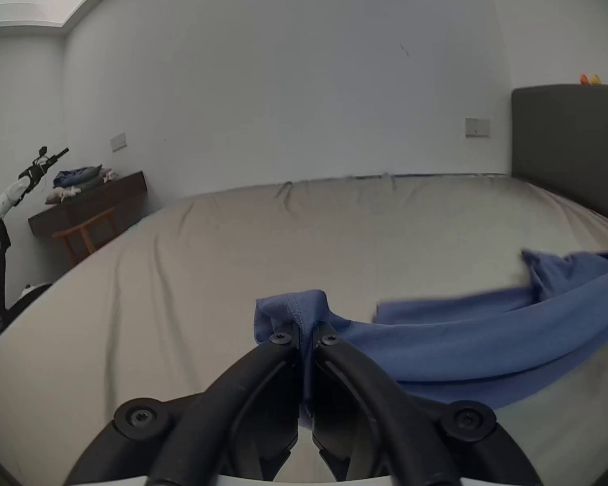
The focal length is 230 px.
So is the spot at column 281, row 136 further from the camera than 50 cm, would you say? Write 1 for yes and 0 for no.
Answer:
1
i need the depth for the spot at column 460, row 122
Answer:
About 87.8 cm.
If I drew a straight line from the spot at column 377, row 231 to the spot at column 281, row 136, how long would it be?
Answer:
About 74.6 cm.
